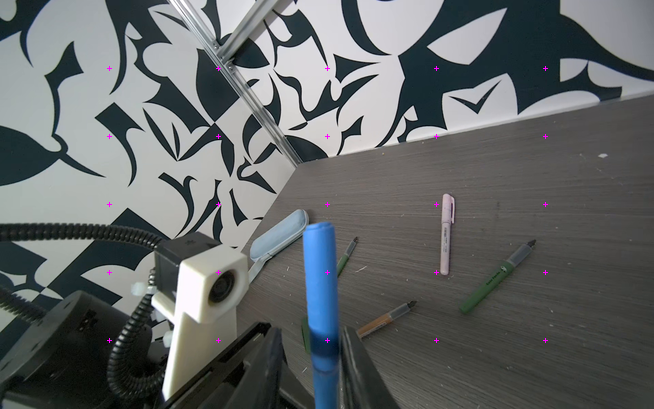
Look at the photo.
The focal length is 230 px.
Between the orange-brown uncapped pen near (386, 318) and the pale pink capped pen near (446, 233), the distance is 0.151 m.
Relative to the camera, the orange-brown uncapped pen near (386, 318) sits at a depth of 0.325 m.
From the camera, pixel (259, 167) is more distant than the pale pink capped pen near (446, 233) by 0.468 m.
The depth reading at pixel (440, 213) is 0.389 m.
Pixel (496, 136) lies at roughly 0.419 m from the camera.
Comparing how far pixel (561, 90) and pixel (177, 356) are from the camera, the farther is pixel (561, 90).
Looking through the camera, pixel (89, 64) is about 0.517 m away.
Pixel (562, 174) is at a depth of 0.317 m.
